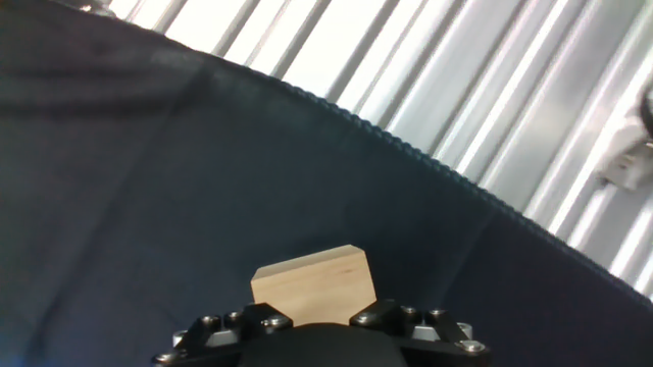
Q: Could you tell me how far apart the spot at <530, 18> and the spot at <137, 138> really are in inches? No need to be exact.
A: It comes to 11 inches.
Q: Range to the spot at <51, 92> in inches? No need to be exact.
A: Roughly 12 inches.
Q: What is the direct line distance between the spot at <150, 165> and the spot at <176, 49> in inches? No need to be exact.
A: roughly 3 inches
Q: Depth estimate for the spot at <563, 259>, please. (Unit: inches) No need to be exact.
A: The camera is 13 inches from the spot at <563, 259>.
